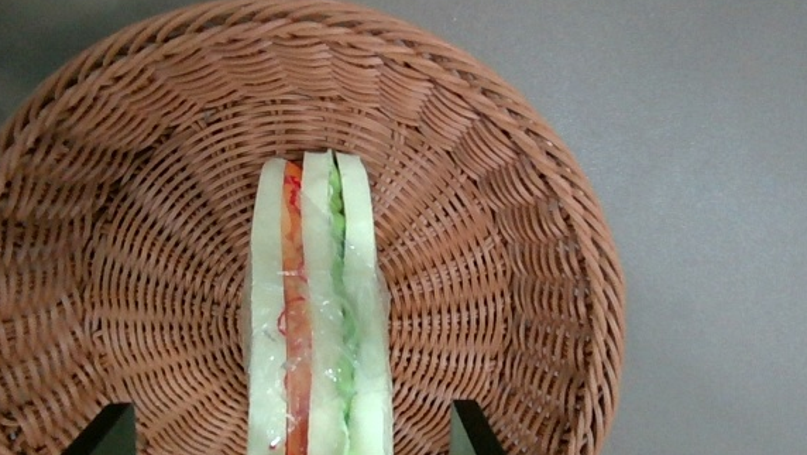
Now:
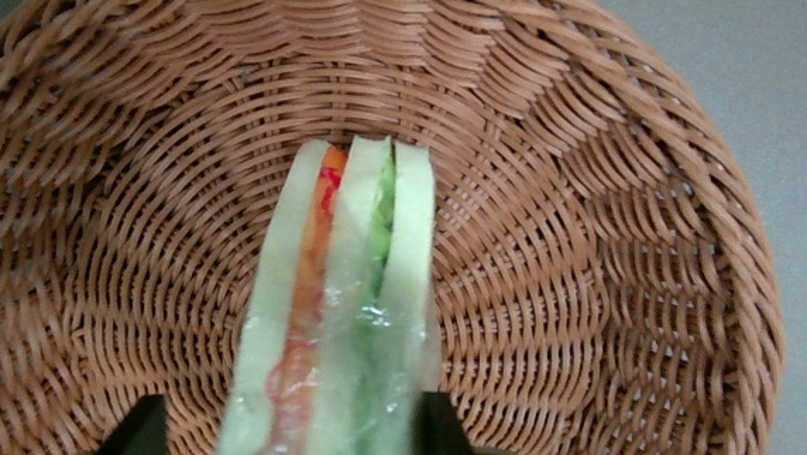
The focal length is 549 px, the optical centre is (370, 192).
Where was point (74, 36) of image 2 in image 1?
[78, 103]
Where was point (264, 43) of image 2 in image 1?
[217, 91]
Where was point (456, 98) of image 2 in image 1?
[367, 116]
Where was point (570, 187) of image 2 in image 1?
[464, 174]
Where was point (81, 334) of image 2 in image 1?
[100, 334]
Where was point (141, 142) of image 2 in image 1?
[133, 176]
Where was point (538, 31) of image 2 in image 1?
[405, 62]
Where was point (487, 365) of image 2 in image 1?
[421, 321]
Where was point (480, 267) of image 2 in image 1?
[402, 243]
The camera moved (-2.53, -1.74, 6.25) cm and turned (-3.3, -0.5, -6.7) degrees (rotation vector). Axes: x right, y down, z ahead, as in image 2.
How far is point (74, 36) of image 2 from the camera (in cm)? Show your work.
Match in image 1: (78, 103)
Lens distortion: small
With the camera's turn undone = (78, 103) rotated by (3.3, 0.5, 6.7) degrees = (95, 37)
Parallax in x = 95 - 74 = 21 px
Pixels from centre = 95 - 370 = -275 px
Depth = (focal length × move right - pixels from centre × move ahead) / parallax = (549 × (-2.53) - (-275) × 6.25) / 21 = (-1388.97 - (-1718.75)) / 21 = 329.78 / 21 = 15.7 cm
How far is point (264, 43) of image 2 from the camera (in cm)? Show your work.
Match in image 1: (217, 91)
Lens distortion: small
With the camera's turn undone = (217, 91) rotated by (3.3, 0.5, 6.7) degrees = (235, 41)
Parallax in x = 235 - 264 = -29 px
Pixels from centre = 235 - 370 = -135 px
Depth = (focal length × move right - pixels from centre × move ahead) / parallax = (549 × (-2.53) - (-135) × 6.25) / (-29) = (-1388.97 - (-843.75)) / (-29) = -545.22 / (-29) = 18.8 cm
